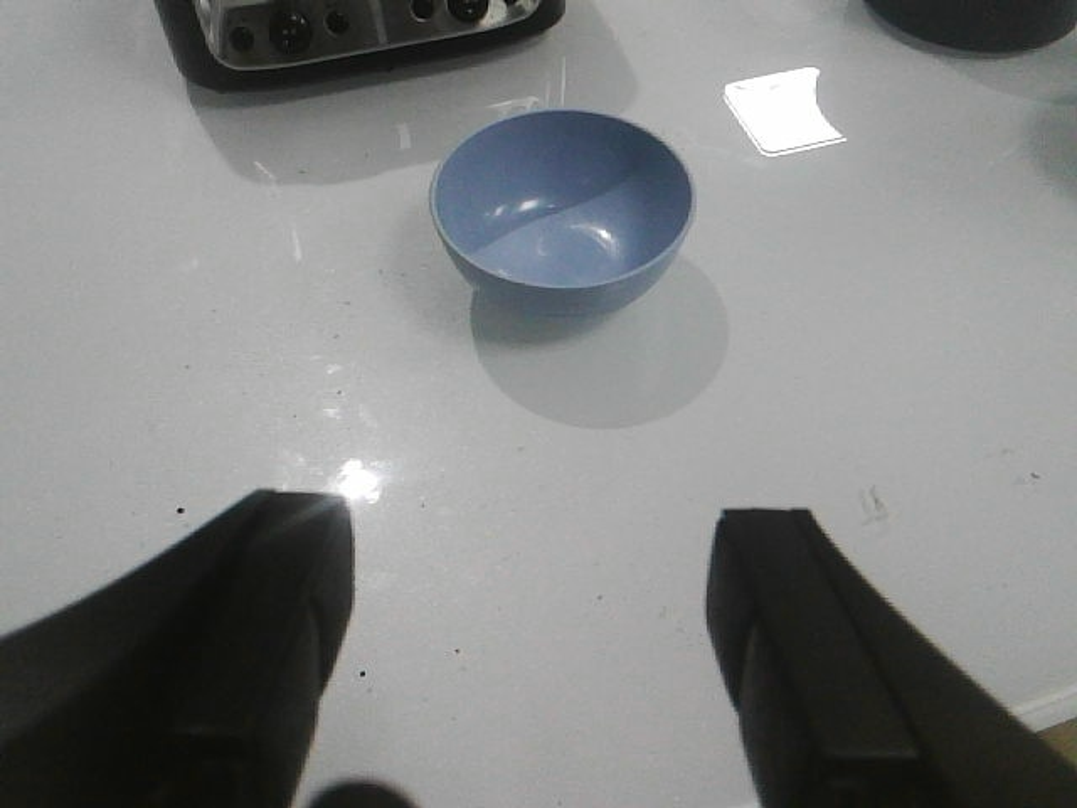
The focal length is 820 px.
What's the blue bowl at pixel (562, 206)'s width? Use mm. about 130 mm
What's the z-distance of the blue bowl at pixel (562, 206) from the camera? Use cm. about 48.1 cm
